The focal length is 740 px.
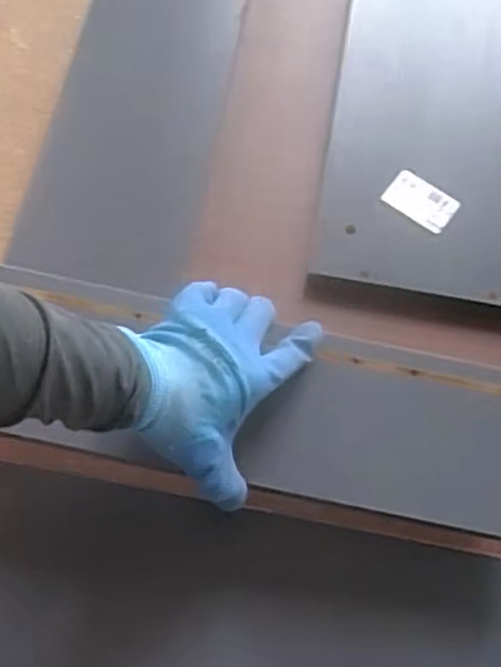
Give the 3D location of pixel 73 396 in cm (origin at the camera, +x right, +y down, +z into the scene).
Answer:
(-9.3, 3.2, 38.6)

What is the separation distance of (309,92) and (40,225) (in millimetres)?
297

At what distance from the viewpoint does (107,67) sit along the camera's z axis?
2.510 feet

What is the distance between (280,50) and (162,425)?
1.580ft

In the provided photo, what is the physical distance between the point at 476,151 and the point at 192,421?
0.442 meters

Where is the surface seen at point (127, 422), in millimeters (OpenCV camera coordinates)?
(-69, 49, 415)

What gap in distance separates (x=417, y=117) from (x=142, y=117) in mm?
275

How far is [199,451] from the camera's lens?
1.526 feet

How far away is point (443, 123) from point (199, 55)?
25.9cm

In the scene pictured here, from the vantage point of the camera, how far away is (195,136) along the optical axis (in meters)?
0.737

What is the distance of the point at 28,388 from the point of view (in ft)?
1.188

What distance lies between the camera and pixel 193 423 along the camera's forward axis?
0.454 meters

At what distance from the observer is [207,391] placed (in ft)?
1.508

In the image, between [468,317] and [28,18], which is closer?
[468,317]

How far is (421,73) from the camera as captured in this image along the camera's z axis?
2.478 ft

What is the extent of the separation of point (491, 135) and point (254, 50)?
0.253 m

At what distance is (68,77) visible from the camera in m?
0.763

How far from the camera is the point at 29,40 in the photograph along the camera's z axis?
782 millimetres

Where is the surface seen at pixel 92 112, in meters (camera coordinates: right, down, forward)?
(-0.162, -0.227, 0.748)
